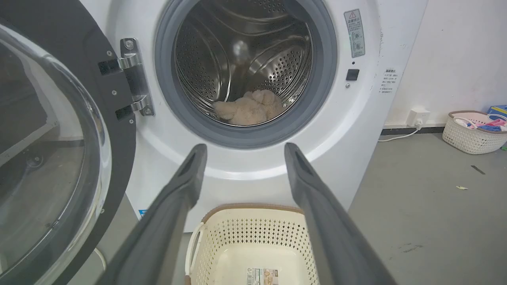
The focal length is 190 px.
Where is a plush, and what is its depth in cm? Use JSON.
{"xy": [258, 107], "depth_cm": 61.4}
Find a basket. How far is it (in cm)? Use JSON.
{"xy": [462, 139], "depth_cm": 95.1}
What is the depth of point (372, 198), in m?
0.722
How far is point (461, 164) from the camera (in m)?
0.874
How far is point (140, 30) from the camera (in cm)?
31.6
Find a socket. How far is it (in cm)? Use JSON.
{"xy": [420, 113], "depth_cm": 101.1}
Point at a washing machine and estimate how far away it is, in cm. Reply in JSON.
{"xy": [120, 67], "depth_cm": 30.8}
